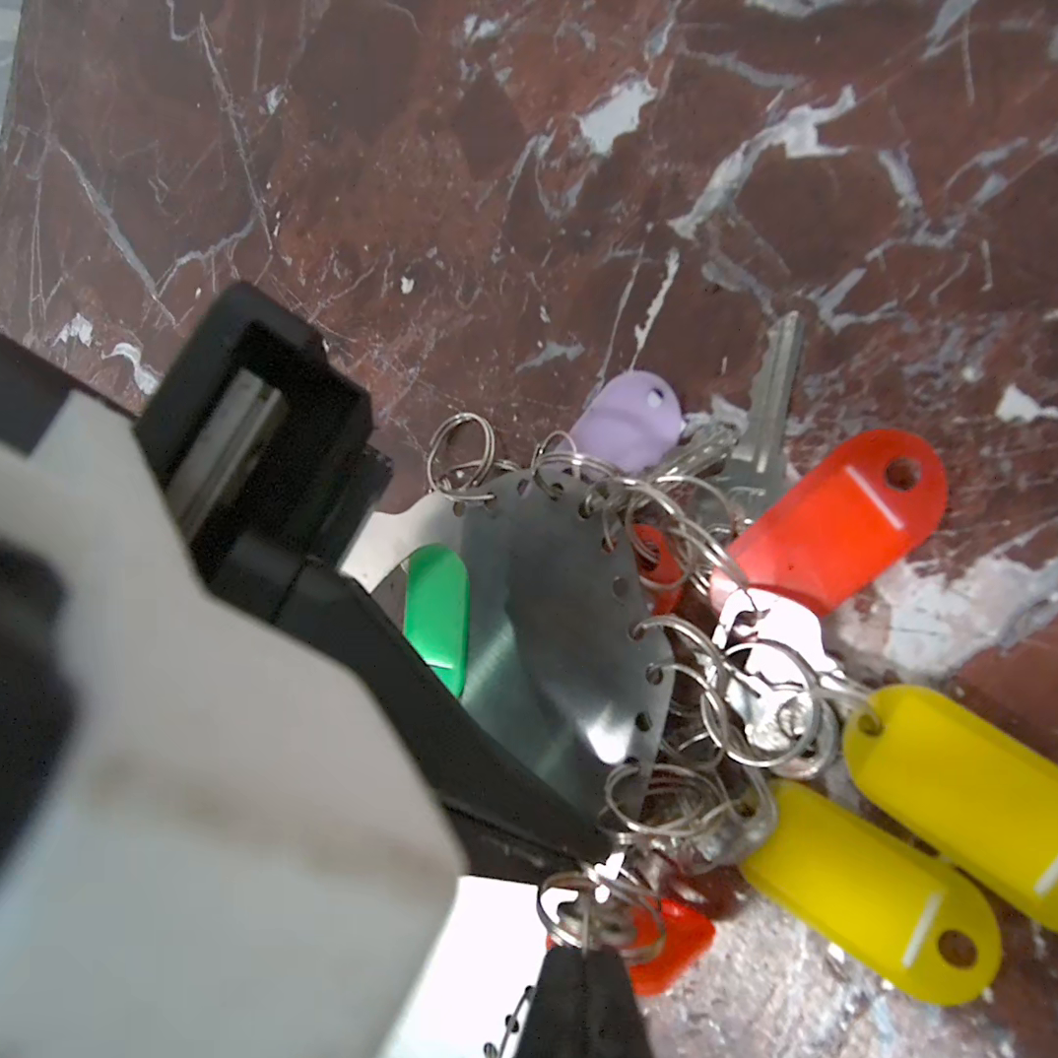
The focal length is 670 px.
[request] If the red tag @ (864,506) drifted to the left in the image, would it gain clearance from the lilac key @ (628,429)?
(A) yes
(B) no
[reply] (B) no
[request] Is the pixel column number of the yellow tag @ (1054,847) lower than that of the image's centre column?
(A) yes
(B) no
[reply] (B) no
[request] After a left-right mirror of this image, would the red tag @ (864,506) sit in the right or left half?
(A) left
(B) right
[reply] (A) left
[request] If the photo is rotated 90 degrees clockwise, which ends up farther right: the yellow tag @ (1054,847) or the red tag @ (864,506)?
(A) the yellow tag
(B) the red tag
[reply] (B) the red tag
[request] After mirroring the image top-to-bottom, which would appear higher, the lilac key @ (628,429) or the yellow tag @ (1054,847)?
(A) the lilac key
(B) the yellow tag
[reply] (B) the yellow tag
